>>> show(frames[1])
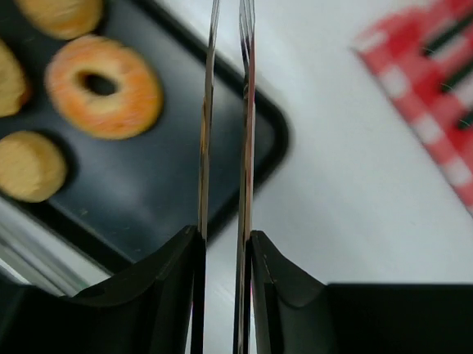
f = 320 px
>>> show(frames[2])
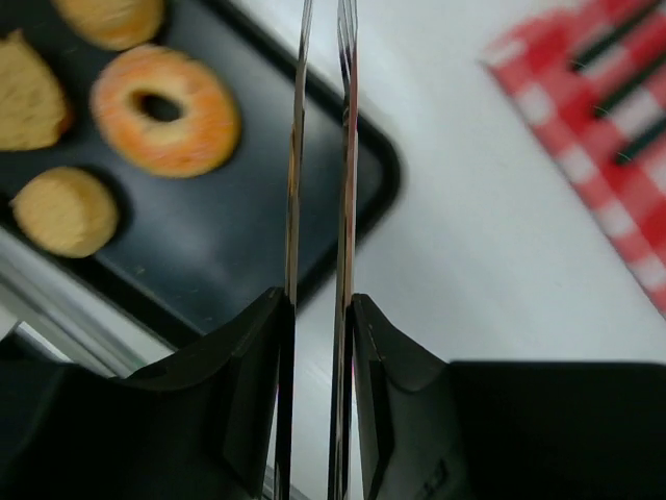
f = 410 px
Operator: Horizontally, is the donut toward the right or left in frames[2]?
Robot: left
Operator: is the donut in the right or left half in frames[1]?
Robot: left
